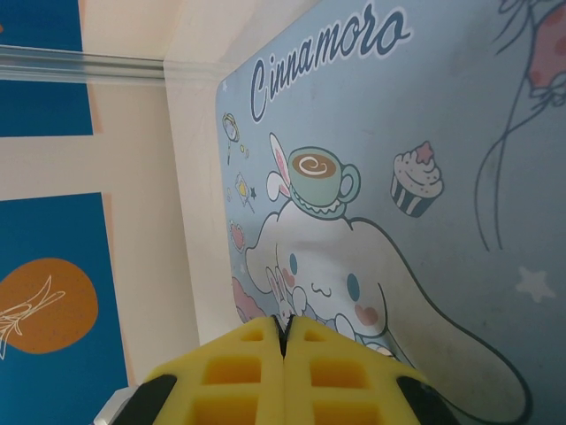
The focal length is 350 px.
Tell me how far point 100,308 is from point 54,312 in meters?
0.072

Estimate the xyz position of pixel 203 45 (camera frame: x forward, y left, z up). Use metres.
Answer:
(0.424, 0.094, 0.204)

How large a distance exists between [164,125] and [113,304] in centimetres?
36.0

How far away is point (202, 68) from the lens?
43.8cm

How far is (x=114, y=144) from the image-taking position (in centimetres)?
65.8

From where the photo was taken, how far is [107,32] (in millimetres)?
558

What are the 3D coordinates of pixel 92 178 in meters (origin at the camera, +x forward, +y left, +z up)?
(0.637, 0.347, 0.060)

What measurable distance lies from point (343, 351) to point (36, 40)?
70.2 cm

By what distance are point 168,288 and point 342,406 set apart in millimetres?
678

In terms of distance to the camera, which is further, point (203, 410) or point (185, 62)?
point (185, 62)

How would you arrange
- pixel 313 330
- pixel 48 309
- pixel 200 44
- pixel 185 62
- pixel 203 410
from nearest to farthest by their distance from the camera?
1. pixel 203 410
2. pixel 313 330
3. pixel 200 44
4. pixel 185 62
5. pixel 48 309

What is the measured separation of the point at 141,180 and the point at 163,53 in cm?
24.4

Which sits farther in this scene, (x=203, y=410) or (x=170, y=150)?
(x=170, y=150)

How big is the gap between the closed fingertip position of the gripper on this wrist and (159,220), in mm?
639

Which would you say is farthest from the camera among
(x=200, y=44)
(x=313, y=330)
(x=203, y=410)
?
(x=200, y=44)

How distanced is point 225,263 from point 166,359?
1.162 ft

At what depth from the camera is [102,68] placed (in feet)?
2.106

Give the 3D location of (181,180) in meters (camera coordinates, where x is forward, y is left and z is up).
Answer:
(0.610, 0.173, 0.054)

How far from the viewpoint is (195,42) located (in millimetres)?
455

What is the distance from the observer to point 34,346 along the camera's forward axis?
0.581 meters

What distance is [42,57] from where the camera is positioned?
0.590 metres

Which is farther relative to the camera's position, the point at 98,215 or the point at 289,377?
the point at 98,215

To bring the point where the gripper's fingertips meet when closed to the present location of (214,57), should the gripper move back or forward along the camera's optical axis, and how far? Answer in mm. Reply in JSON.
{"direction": "forward", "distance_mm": 303}

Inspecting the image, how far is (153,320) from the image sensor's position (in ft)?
2.197

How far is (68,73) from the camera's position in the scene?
62.0 cm

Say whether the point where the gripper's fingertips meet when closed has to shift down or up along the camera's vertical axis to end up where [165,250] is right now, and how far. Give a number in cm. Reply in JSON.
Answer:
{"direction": "down", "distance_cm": 4.3}

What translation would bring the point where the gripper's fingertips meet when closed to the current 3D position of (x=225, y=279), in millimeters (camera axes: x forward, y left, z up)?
(365, 74, -56)
